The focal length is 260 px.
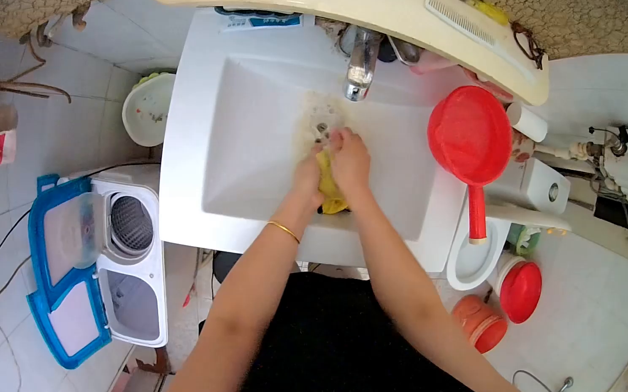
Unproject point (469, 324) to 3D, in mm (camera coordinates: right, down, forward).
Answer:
(1005, 808, 1304)

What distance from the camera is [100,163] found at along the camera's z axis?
0.672m

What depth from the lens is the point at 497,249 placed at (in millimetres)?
1024

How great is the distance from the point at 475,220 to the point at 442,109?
0.673 feet

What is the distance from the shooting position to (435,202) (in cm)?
47.4

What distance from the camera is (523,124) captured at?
47.4 centimetres

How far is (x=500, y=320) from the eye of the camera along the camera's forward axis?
1.169m

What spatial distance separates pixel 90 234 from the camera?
0.486 m

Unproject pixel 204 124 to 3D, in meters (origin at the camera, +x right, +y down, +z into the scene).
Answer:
(-0.183, -0.124, 0.400)

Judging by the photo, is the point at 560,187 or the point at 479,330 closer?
the point at 560,187

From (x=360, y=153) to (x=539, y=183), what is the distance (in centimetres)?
73.3

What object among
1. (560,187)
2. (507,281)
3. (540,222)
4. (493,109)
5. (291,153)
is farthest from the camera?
(507,281)

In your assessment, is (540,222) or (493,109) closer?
(493,109)

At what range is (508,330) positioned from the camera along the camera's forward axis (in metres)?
1.149

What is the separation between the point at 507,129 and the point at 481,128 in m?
0.070

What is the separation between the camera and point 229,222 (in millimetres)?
434

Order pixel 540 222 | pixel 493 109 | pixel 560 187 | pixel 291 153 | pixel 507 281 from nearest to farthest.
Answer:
pixel 493 109 → pixel 291 153 → pixel 560 187 → pixel 540 222 → pixel 507 281

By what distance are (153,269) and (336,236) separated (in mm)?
516

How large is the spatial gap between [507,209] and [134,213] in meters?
1.522

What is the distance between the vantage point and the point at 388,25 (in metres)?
0.197

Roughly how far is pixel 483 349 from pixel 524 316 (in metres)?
0.349

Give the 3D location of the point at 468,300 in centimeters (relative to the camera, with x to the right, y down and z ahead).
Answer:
(108.3, 70.4, 146.8)
